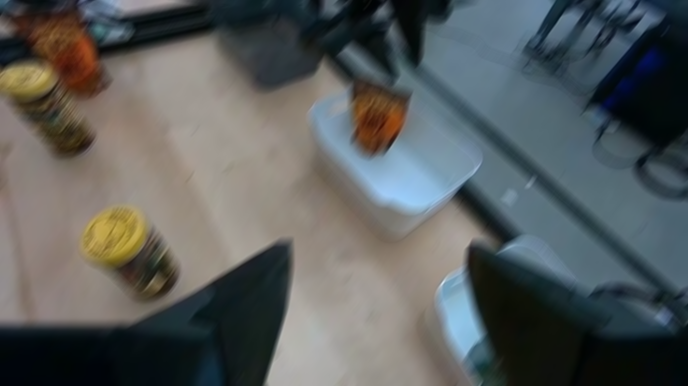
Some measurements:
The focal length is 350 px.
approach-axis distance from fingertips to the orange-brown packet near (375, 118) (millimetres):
375
